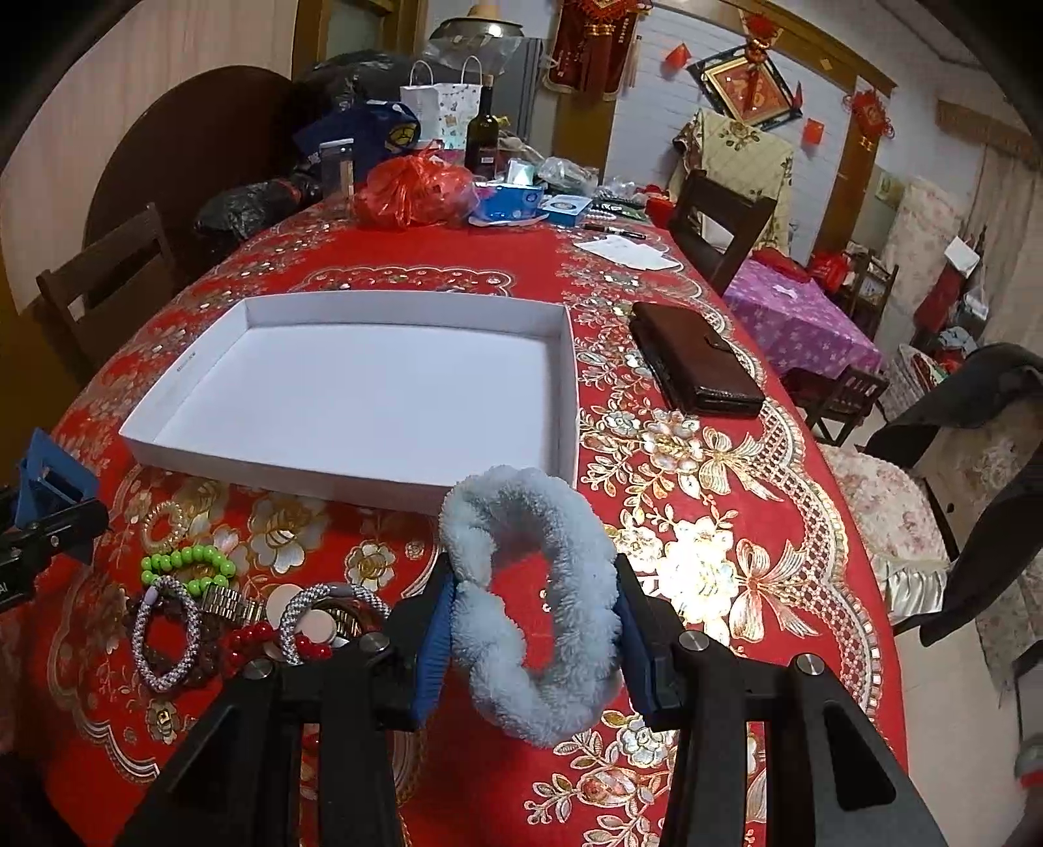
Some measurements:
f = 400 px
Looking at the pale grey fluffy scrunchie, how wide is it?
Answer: 42 mm
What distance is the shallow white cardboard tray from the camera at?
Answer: 274 mm
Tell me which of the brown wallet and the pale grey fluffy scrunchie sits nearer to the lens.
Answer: the pale grey fluffy scrunchie
